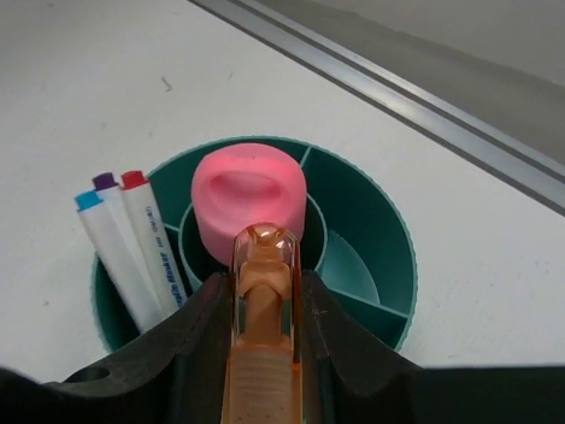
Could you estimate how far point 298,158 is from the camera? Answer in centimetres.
About 25.8 centimetres from the camera.
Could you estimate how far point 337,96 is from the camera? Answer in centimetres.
About 40.7 centimetres from the camera.
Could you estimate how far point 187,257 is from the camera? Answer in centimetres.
About 19.2 centimetres from the camera.
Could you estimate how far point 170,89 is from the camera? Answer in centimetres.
About 41.1 centimetres from the camera.
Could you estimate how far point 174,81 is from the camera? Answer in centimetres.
About 41.6 centimetres from the camera.
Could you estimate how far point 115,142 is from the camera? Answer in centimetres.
About 37.8 centimetres from the camera.
